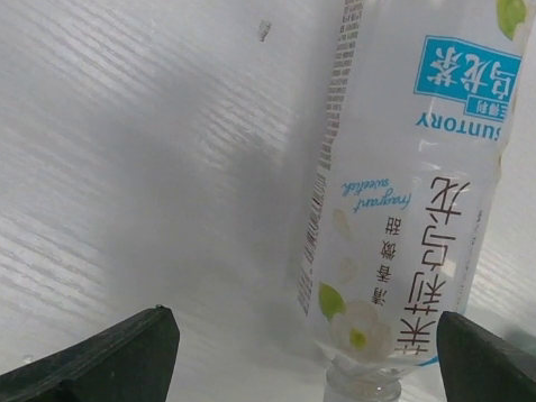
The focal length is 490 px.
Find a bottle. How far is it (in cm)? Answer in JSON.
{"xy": [430, 45], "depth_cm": 13.8}
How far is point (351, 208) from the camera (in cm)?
15.6
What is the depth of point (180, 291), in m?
0.197
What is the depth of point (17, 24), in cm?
15.7
